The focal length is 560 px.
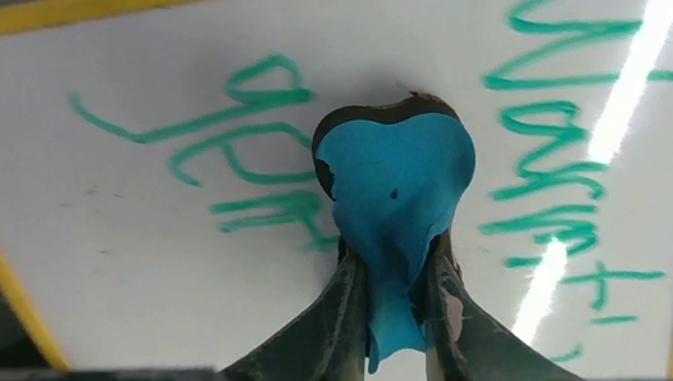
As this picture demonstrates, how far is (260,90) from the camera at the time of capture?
0.15 metres

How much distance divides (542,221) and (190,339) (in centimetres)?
11.9

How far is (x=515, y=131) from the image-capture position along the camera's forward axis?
144mm

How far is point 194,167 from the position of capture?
0.16 metres

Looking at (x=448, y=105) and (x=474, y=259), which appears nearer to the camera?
(x=448, y=105)

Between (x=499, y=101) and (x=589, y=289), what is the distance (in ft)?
0.23

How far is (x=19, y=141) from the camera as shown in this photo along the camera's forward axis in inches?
6.17

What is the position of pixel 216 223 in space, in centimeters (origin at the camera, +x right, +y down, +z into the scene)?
(-3.4, 1.0, 16.6)

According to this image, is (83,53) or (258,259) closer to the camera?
(83,53)

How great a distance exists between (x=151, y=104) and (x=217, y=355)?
0.291ft

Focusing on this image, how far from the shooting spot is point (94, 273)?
0.572 ft

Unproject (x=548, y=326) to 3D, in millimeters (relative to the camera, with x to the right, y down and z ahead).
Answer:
(70, 45, 175)

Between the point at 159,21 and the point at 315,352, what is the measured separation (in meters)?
0.09

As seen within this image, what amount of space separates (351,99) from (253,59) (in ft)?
0.09

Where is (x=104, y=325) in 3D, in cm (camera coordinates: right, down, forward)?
(-7.3, 4.3, 18.4)

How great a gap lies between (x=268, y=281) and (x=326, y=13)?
0.08 m

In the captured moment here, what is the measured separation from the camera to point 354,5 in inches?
5.24

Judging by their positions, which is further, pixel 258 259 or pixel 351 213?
pixel 258 259

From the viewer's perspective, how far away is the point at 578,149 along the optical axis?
145mm

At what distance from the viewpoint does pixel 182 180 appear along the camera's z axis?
0.16m

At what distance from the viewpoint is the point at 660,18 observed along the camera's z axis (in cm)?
12.8
